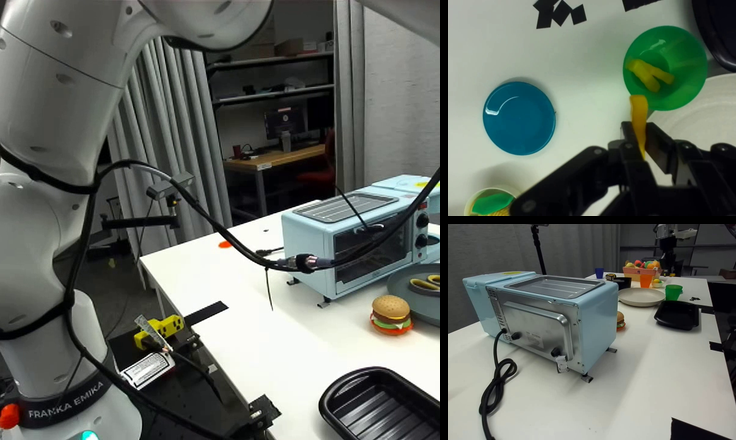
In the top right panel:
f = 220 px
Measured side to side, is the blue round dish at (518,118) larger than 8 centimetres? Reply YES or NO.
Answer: YES
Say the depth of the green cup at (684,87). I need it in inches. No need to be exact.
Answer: Approximately 9 inches
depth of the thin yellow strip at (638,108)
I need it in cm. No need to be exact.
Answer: Approximately 17 centimetres
